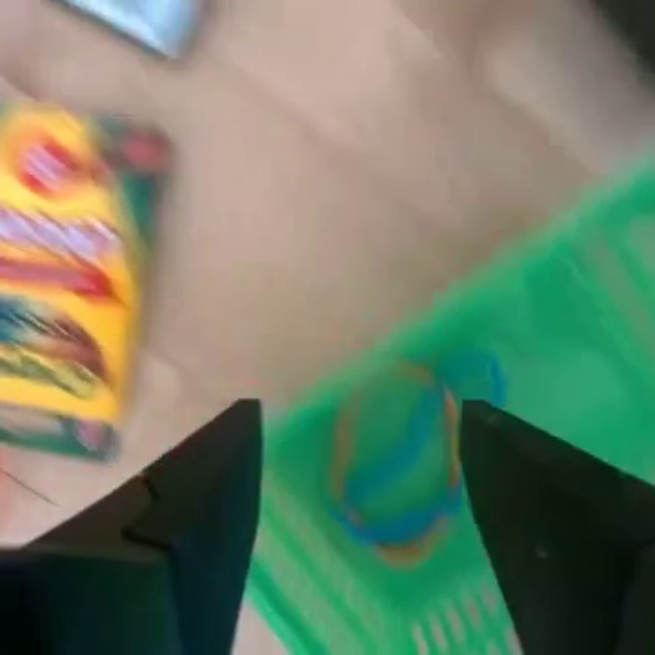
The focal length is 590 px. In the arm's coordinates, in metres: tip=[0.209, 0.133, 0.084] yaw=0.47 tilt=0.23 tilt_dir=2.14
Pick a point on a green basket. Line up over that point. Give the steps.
Green basket: at (608, 312)
Where the gripper would land: (351, 342)
Offset right in the picture ≈ 0.088 m
Offset up in the picture ≈ 0.012 m
Picture right, in the arm's axes = (cos(yaw), sin(yaw)) = (cos(0.47), sin(0.47)) = (0.892, 0.453)
Picture up, in the arm's axes = (-sin(yaw), cos(yaw)) = (-0.453, 0.892)
Move = offset right × picture right + offset up × picture up = 0.088 × (0.892, 0.453) + 0.012 × (-0.453, 0.892) = (0.073, 0.051) m
Goal = tip + move = (0.209, 0.133) + (0.073, 0.051) = (0.282, 0.184) m
Length of the move = √(0.073² + 0.051²) = 0.089 m
Already lined up (within 0.02 m)? 0.089 ≥ 0.02, so no
